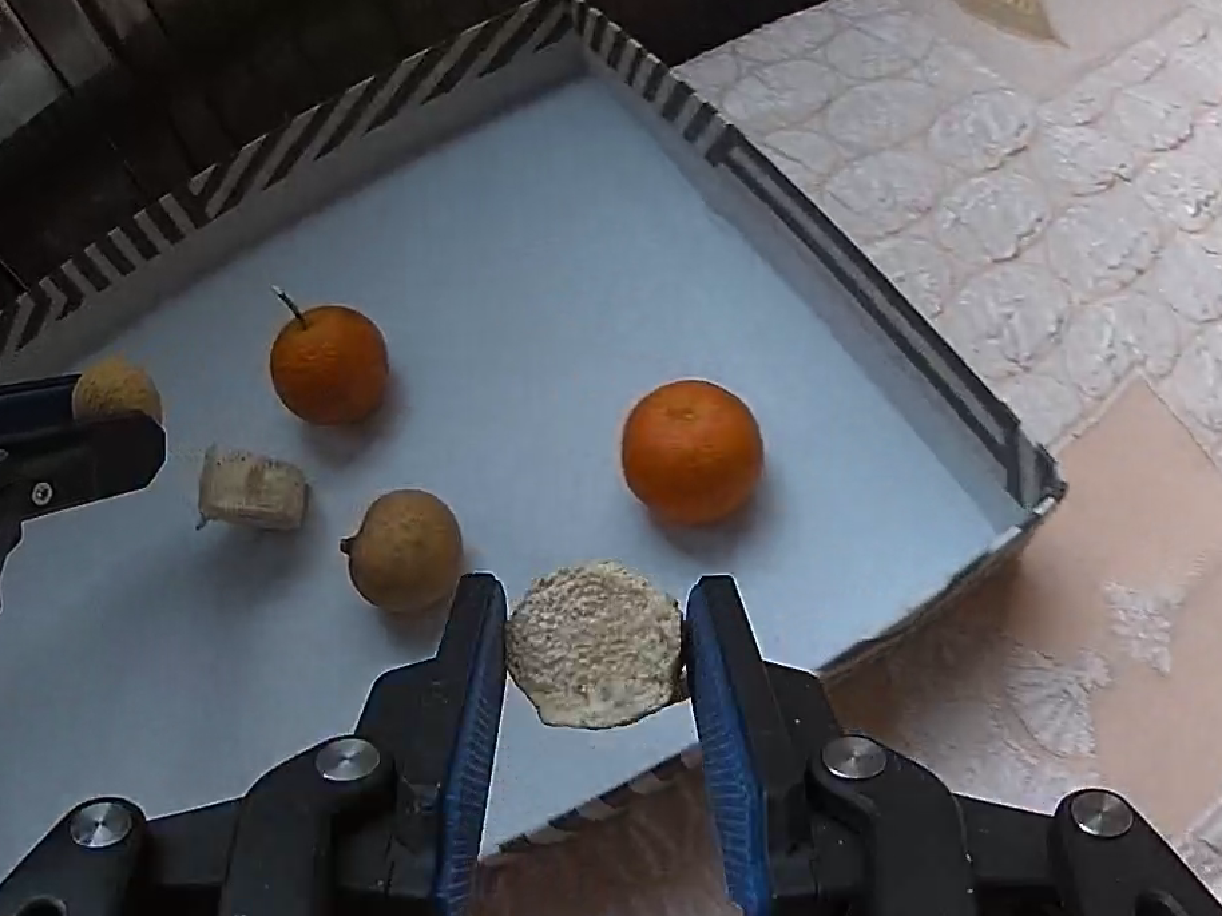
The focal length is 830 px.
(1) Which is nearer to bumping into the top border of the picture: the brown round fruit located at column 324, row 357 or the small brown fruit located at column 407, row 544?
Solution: the brown round fruit
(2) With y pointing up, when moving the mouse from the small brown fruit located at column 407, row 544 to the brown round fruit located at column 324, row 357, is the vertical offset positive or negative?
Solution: positive
